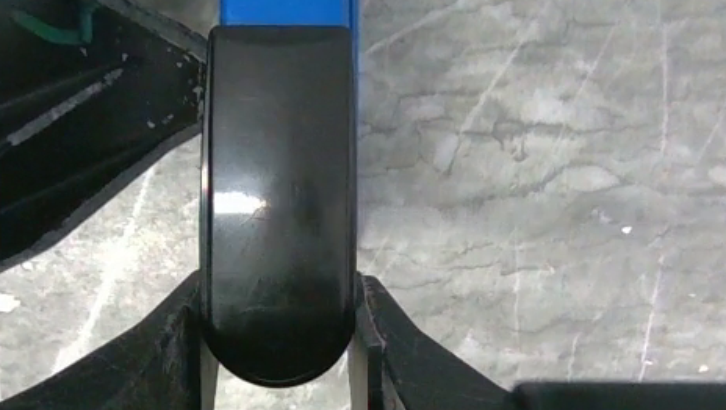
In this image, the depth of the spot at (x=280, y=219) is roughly 0.12 metres.
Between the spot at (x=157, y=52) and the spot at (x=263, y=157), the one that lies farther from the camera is the spot at (x=157, y=52).
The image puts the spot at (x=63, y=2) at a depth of 0.13 metres.
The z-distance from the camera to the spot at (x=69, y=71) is 0.13 metres.
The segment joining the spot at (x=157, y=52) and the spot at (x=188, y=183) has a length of 0.05 metres.
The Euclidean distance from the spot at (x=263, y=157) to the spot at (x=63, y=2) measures 0.05 metres.
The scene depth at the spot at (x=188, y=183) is 0.19 metres.
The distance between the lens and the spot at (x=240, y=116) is 0.12 metres.
